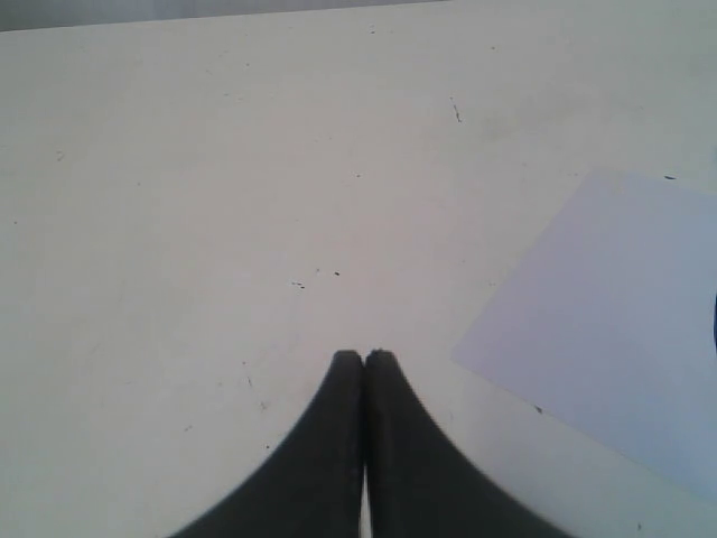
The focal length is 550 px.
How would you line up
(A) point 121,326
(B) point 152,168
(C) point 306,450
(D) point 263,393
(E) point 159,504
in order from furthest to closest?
(B) point 152,168 > (A) point 121,326 > (D) point 263,393 > (E) point 159,504 > (C) point 306,450

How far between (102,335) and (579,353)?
0.822 feet

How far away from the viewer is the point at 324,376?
27.4 centimetres

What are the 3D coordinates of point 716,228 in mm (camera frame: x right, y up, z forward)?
(223, 10, 345)

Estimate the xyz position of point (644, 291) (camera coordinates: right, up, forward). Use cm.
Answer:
(16.0, -2.7, 30.9)

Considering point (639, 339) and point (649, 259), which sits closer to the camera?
point (639, 339)

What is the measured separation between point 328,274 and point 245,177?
0.12 meters

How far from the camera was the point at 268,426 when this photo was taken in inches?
10.05

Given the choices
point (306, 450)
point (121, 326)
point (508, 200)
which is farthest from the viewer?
point (508, 200)

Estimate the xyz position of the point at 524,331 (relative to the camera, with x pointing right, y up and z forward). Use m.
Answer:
(0.089, -0.046, 0.292)

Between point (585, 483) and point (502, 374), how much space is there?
2.31 inches

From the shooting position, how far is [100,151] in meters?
0.44

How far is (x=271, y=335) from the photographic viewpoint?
0.29 m

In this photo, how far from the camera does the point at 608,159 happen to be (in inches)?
15.87

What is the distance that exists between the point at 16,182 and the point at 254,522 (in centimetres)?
44.1

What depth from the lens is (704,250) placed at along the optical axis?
0.33 meters

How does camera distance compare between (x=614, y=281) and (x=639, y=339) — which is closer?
(x=639, y=339)

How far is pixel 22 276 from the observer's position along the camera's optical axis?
1.115 feet

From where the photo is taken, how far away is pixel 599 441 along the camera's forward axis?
245mm

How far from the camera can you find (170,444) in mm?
250

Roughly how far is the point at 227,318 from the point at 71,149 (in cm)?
24.4

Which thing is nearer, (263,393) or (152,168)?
(263,393)

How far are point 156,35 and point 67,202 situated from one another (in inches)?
11.64
